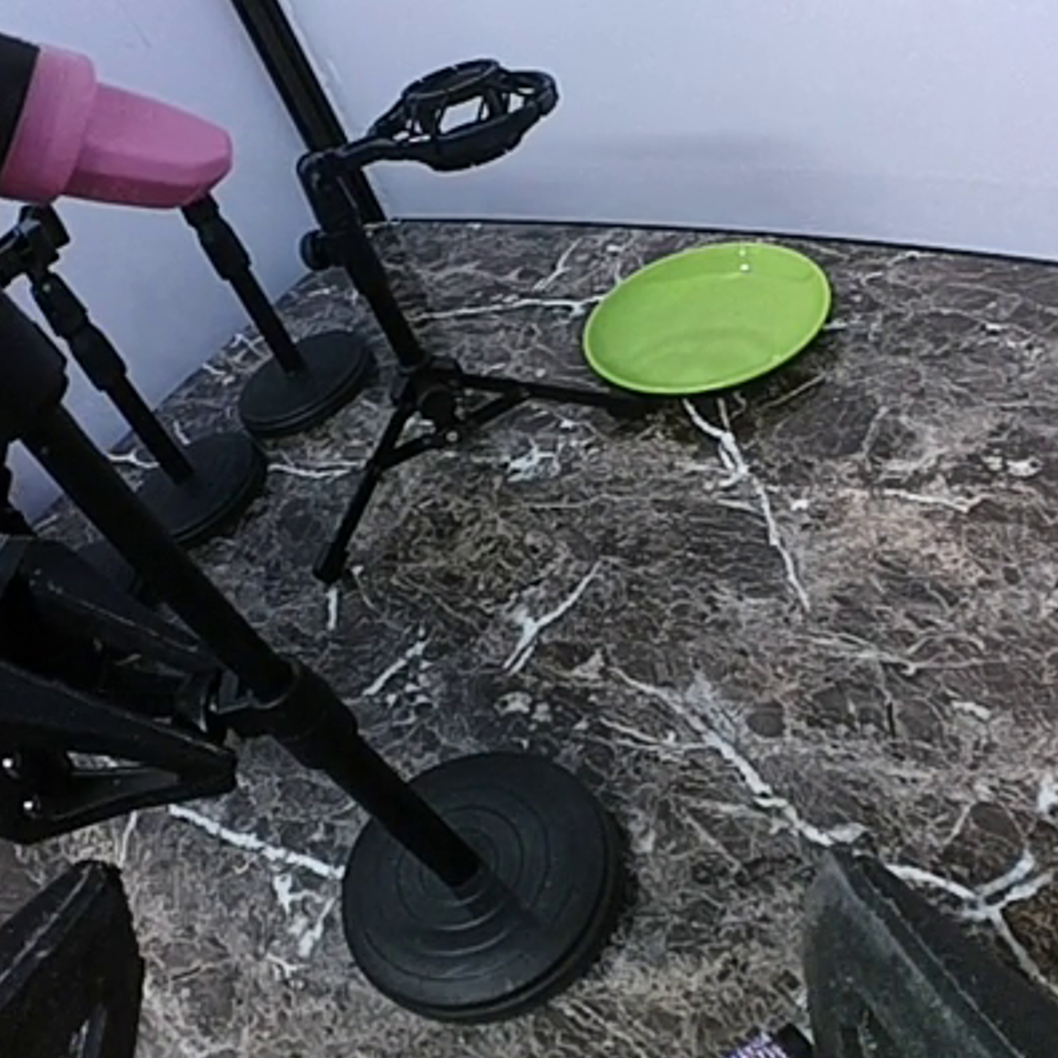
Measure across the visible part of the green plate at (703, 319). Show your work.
Real size ≈ 15.1 cm
Opposite edges: (589, 358), (828, 279)
Size in the image = √((828 - 589)² + (358 - 279)²) = 252 px
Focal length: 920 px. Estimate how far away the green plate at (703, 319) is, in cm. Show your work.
Distance = focal length · real size / size in the image = 920 · 15.1 / 252 = 55.1 cm
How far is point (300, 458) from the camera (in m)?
0.61
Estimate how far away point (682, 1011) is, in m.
0.26
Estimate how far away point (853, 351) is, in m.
0.47
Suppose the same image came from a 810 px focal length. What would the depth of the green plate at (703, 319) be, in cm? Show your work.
Distance = focal length · real size / size in the image = 810 · 15.1 / 252 = 48.5 cm
